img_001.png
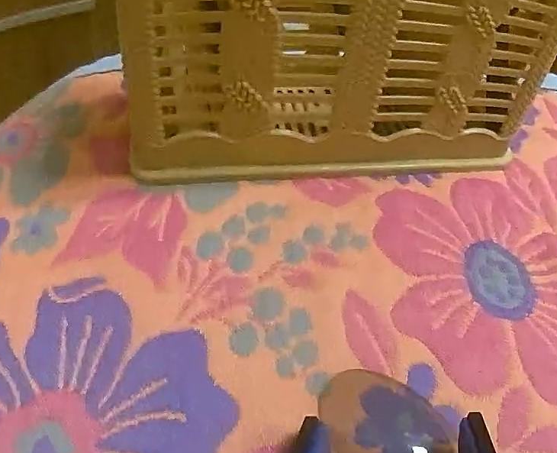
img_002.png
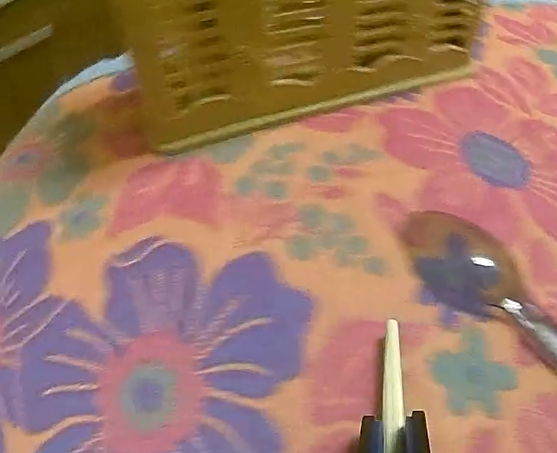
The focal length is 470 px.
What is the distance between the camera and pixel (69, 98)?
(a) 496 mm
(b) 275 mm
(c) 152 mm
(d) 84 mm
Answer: (b) 275 mm
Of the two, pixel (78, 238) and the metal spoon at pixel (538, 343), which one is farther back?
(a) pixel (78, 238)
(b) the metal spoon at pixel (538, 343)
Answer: (a) pixel (78, 238)
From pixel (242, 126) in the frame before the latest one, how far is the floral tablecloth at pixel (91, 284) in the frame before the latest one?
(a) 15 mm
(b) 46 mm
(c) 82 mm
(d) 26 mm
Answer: (c) 82 mm
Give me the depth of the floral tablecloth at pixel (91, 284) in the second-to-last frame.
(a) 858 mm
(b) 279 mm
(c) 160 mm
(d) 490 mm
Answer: (c) 160 mm
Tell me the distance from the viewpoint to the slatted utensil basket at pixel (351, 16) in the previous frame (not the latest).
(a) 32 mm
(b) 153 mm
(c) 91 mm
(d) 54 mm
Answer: (b) 153 mm
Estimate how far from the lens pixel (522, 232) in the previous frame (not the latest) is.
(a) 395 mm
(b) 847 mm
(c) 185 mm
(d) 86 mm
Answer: (c) 185 mm
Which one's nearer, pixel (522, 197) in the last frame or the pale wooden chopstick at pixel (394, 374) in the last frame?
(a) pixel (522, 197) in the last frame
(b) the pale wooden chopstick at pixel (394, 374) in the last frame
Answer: (b) the pale wooden chopstick at pixel (394, 374) in the last frame
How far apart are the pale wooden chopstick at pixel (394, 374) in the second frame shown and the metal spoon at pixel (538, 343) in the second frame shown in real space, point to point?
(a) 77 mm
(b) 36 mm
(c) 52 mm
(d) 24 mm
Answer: (c) 52 mm
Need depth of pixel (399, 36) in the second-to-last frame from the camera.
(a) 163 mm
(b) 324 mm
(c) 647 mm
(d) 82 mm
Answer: (a) 163 mm
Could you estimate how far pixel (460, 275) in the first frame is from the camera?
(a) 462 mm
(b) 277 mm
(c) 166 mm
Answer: (c) 166 mm
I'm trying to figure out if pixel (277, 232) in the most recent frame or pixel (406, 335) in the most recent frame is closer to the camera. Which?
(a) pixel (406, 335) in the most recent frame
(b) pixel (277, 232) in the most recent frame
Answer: (a) pixel (406, 335) in the most recent frame
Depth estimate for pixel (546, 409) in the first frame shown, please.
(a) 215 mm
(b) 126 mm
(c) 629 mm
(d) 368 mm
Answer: (b) 126 mm
